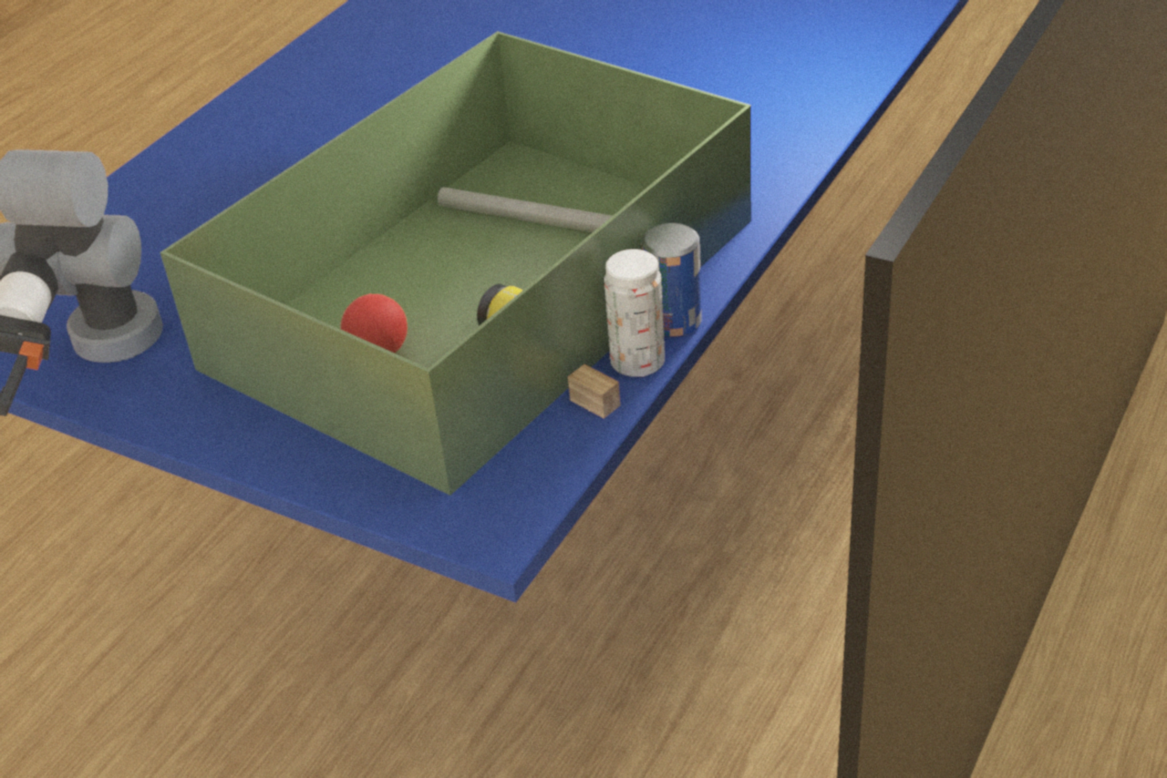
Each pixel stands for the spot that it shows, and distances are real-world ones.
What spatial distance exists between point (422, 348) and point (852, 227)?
1.586m

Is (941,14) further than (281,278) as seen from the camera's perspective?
Yes

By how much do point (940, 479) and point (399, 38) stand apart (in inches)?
54.20

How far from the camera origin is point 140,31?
4.134 metres

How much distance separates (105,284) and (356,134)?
0.357m

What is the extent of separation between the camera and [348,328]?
176.6cm

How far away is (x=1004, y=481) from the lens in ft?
5.636

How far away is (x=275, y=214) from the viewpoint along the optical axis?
72.49 inches

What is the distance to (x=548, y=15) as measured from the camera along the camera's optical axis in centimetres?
247.1

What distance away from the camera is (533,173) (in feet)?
6.900

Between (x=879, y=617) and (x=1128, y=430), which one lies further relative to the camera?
(x=1128, y=430)

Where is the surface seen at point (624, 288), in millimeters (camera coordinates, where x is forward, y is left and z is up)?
(1675, -45, 110)

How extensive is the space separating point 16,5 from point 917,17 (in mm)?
2782

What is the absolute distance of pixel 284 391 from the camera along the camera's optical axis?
5.658 ft

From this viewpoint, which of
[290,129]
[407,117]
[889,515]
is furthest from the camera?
[290,129]

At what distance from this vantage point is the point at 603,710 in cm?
228.3

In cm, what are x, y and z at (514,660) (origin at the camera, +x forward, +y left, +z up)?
(236.8, 10.6, -41.9)
